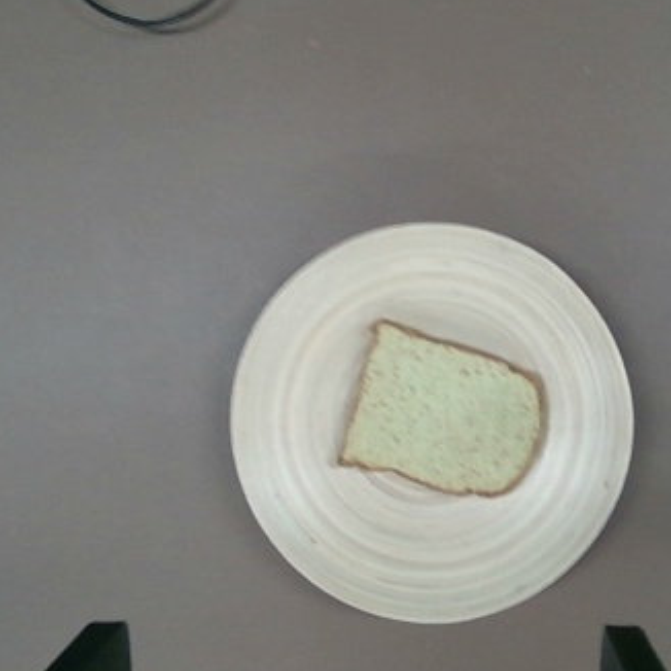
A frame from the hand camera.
**One statement says the toast is right of the image centre; another says it is left. Which should be accepted, the first or the second? Answer in JSON.**
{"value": "the first"}

**In normalised coordinates running from -1 at the left edge to +1 at the right edge, is the toast's horizontal coordinate positive or negative? Answer in JSON.**
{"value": "positive"}

